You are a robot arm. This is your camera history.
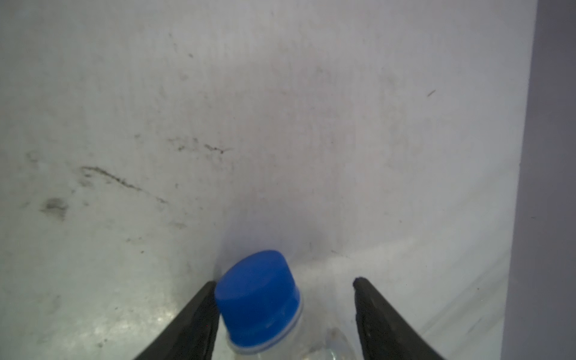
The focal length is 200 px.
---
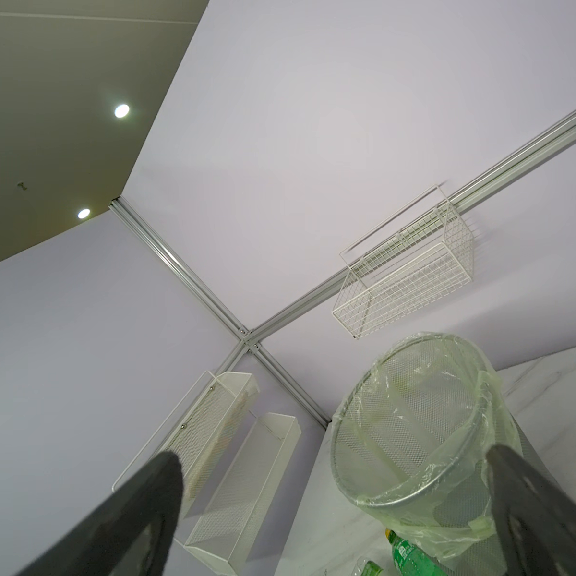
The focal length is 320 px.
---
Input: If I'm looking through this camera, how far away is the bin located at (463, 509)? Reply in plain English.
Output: The z-distance from the camera to the bin located at (463, 509) is 13.9 inches.
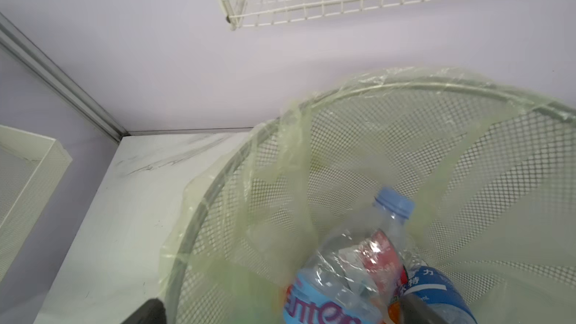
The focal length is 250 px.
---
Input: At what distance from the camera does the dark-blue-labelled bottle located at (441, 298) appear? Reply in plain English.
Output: The range from the camera to the dark-blue-labelled bottle located at (441, 298) is 9.7 inches.
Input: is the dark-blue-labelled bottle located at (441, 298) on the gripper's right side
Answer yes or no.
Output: Yes.
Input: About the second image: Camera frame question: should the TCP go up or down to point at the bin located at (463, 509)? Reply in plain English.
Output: In image space, the end effector points at the bin located at (463, 509) after moving down.
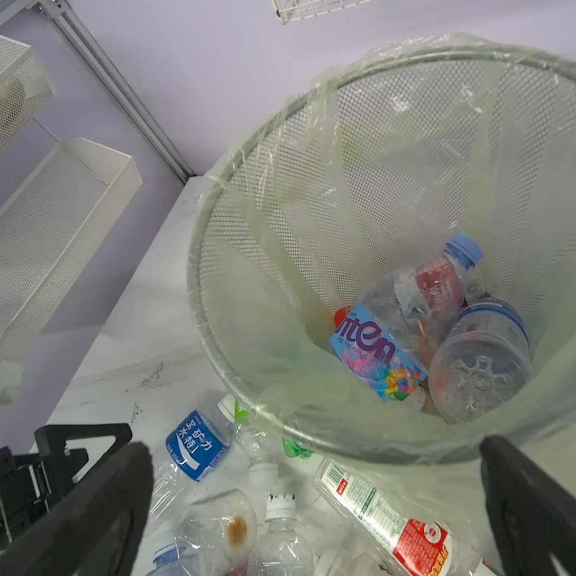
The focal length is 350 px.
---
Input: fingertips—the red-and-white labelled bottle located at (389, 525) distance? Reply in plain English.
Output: Distance from the fingertips to the red-and-white labelled bottle located at (389, 525): 10.5 inches.
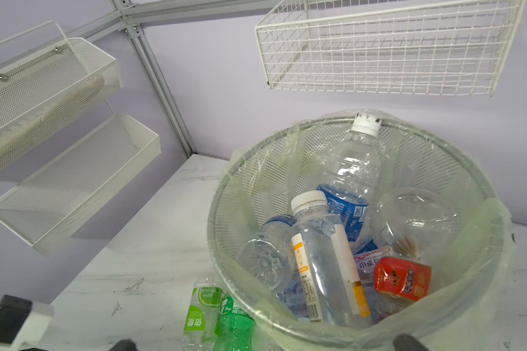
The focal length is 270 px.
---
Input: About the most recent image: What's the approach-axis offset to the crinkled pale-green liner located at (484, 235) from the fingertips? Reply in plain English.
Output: In the gripper's forward direction, the gap from the tips to the crinkled pale-green liner located at (484, 235) measures 4.4 inches.
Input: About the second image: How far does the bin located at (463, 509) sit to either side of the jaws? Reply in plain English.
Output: The lateral offset of the bin located at (463, 509) from the gripper fingertips is 5.8 inches right.
